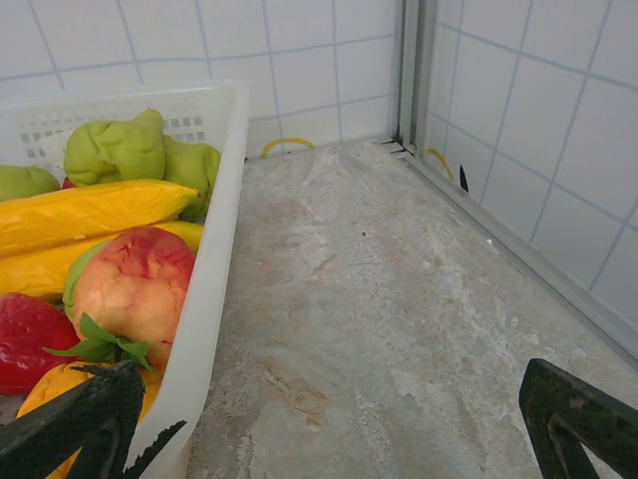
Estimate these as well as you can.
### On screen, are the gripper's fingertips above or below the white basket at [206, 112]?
below

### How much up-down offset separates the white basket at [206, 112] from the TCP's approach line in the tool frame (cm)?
up 2.3 centimetres

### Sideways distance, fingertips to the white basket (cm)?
left 11.1 centimetres

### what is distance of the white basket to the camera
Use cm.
approximately 35.2 centimetres

